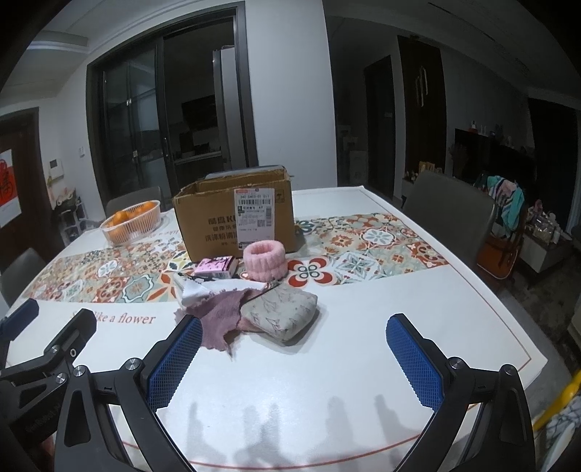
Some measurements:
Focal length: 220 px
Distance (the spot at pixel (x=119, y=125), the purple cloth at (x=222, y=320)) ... 214.5 centimeters.
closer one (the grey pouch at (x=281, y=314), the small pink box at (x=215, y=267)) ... The grey pouch.
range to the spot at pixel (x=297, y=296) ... 30.9 centimeters.
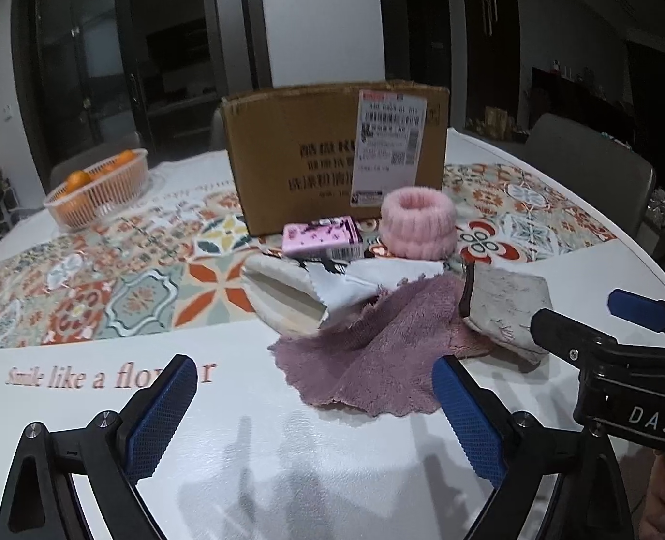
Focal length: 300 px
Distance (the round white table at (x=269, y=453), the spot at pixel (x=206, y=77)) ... 380.2 centimeters.
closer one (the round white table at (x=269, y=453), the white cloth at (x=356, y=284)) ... The round white table.
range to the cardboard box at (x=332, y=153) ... 28.0 centimeters.
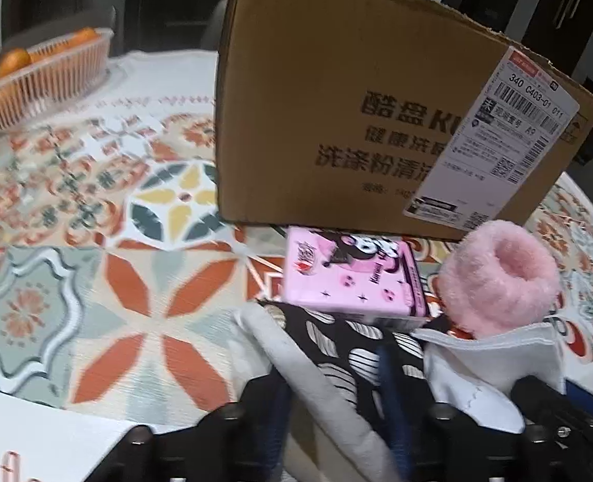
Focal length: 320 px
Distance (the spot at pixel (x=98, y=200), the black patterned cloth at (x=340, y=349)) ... 19.8 centimeters.
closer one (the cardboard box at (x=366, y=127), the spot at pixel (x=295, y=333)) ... The spot at pixel (x=295, y=333).
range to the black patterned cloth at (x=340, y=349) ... 11.9 centimeters.
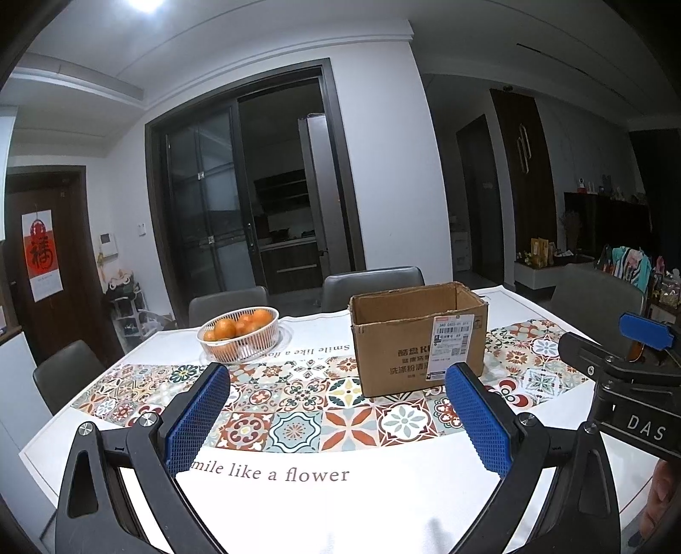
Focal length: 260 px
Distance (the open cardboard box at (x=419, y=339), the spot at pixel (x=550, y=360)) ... 31.8 centimeters.
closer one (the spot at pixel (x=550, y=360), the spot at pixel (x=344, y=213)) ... The spot at pixel (x=550, y=360).
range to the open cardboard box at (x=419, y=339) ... 40.6 centimeters.
